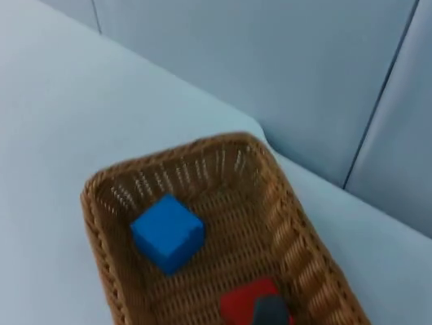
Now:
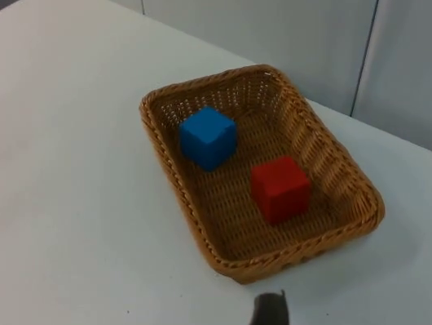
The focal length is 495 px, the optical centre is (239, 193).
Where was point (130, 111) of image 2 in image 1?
[77, 175]
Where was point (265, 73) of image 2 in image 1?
[243, 145]
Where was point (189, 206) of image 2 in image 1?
out of view
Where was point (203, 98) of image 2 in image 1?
[165, 173]
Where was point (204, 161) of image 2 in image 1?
[164, 267]
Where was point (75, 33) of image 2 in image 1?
[13, 54]
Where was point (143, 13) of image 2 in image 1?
[100, 31]
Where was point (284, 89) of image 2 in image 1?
[266, 170]
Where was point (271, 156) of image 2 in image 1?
[248, 252]
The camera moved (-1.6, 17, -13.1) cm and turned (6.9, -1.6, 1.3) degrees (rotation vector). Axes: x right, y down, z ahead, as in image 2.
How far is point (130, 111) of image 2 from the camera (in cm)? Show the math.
Same point in image 1: (77, 175)
Lens distortion: small
With the camera's turn undone = (77, 175) rotated by (-6.9, 1.6, -1.3) degrees = (92, 238)
Shift in y = 238 − 111 = 127 px
Pixels from centre = 238 − 193 = 45 px
Depth = (focal length × move down − pixels from centre × move ahead) ÷ shift = (495 × 17 − 45 × (-13.1)) ÷ 127 = (8415 − (-589.5)) ÷ 127 = 9004.5 ÷ 127 = 70.9 cm
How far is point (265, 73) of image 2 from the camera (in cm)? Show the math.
Same point in image 1: (243, 145)
Lens distortion: small
With the camera's turn undone = (243, 145) rotated by (-6.9, 1.6, -1.3) degrees = (256, 205)
Shift in y = 205 − 73 = 132 px
Pixels from centre = 205 − 193 = 12 px
Depth = (focal length × move down − pixels from centre × move ahead) ÷ shift = (495 × 17 − 12 × (-13.1)) ÷ 132 = (8415 − (-157.2)) ÷ 132 = 8572.2 ÷ 132 = 64.9 cm
